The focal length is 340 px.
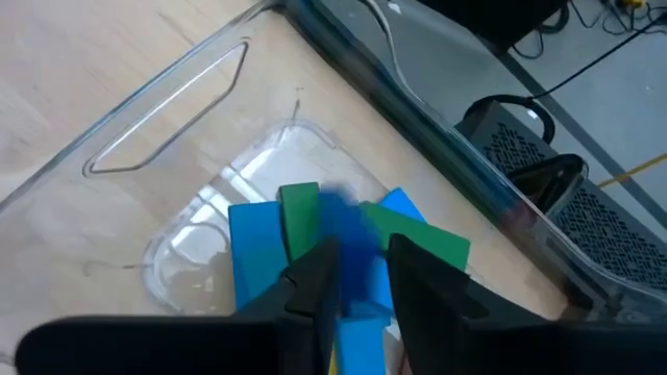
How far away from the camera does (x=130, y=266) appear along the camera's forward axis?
19.0cm

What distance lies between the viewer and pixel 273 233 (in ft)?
0.640

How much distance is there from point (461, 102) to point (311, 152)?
119.9cm

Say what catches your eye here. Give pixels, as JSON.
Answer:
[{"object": "blurred blue block", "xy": [349, 245]}, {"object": "back clear tray", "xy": [189, 116]}]

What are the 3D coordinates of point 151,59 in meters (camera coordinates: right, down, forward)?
(-0.119, -0.083, 0.216)

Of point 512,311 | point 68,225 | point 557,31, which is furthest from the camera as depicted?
point 557,31

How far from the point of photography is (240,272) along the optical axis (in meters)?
0.188

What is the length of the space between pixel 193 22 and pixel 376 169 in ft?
0.526

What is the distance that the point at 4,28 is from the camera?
198mm

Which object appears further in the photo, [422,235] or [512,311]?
[422,235]

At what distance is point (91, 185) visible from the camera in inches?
7.59

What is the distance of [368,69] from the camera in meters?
0.234

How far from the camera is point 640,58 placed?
160.6cm

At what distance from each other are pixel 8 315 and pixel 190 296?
0.086 m

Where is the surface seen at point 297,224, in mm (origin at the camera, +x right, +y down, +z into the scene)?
(-23, 21, 199)

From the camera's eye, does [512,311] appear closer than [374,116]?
Yes

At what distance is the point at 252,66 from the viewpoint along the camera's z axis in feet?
0.760

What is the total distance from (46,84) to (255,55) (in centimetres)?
12.5
